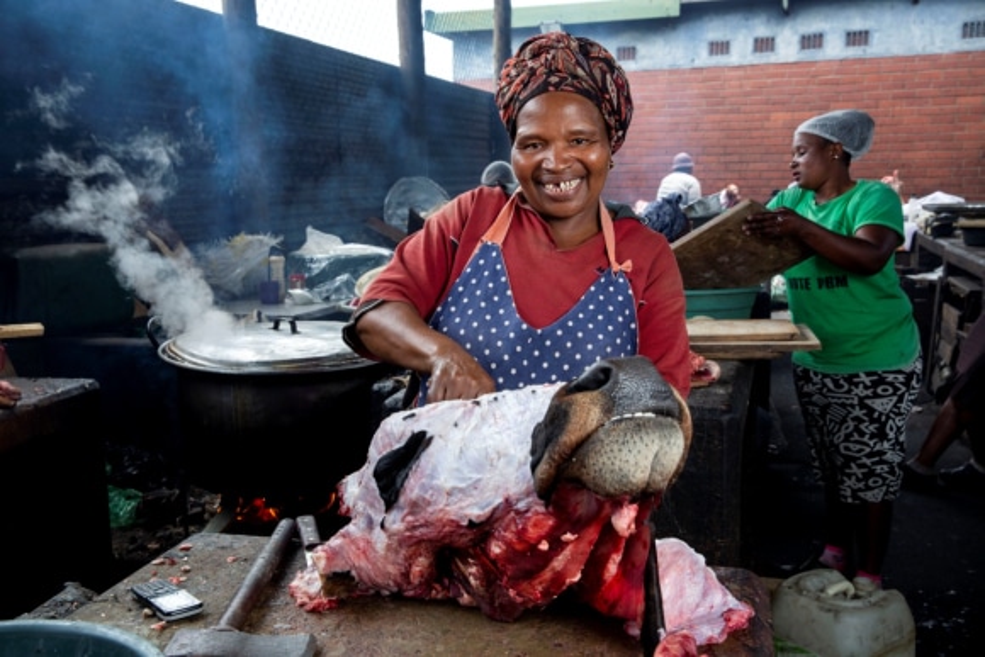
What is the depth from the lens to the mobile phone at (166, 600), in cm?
209.8
